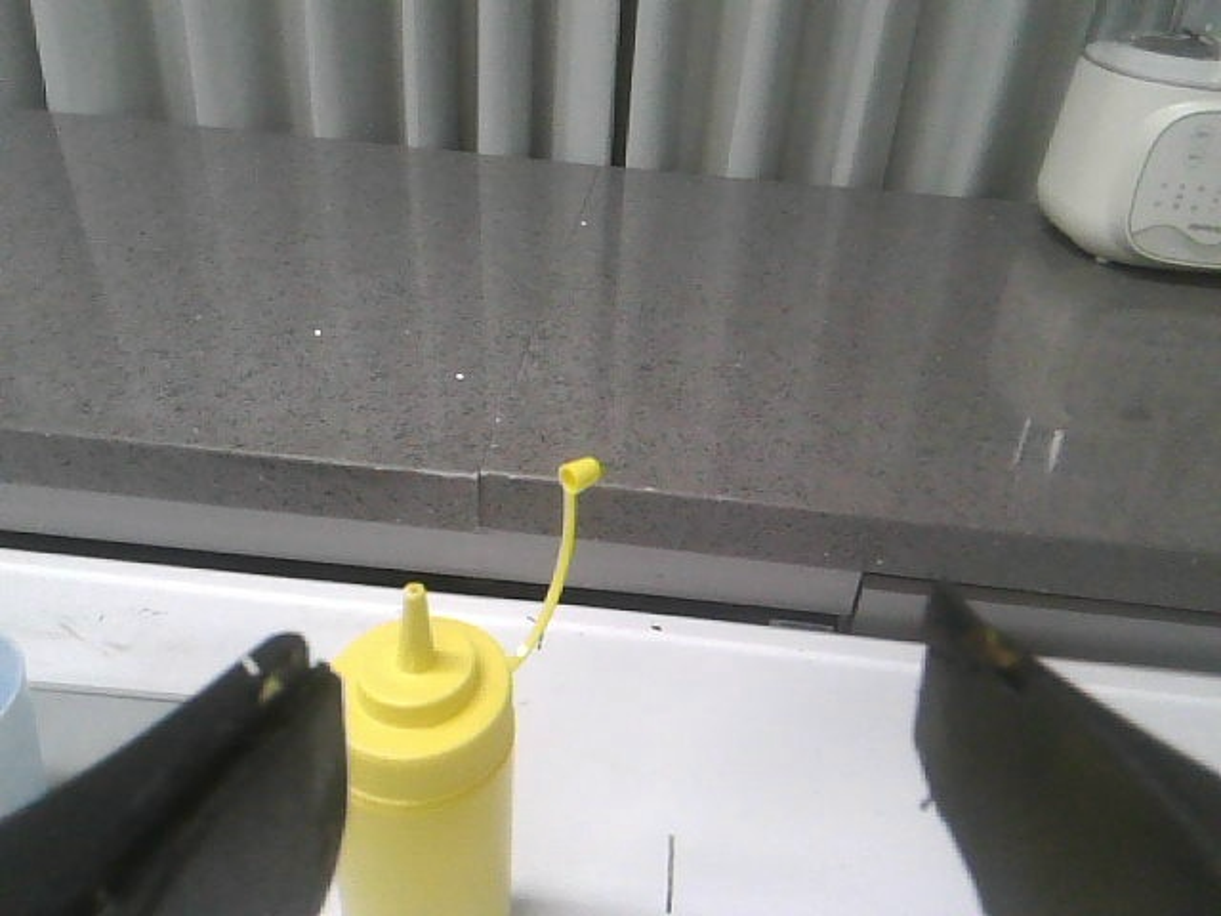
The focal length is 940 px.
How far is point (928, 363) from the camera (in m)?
0.675
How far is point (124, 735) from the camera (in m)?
0.427
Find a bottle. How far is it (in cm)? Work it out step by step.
Pixel: (426, 678)
Edge pixels: (336, 659), (509, 695)
Span in the image = √((509 - 336)² + (695 - 659)²) = 177 px
Real span ≈ 5.8 cm
Distance = focal length × real span / span in the image = 940 × 5.8 / 177 = 30.8 cm
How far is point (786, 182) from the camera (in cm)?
106.3
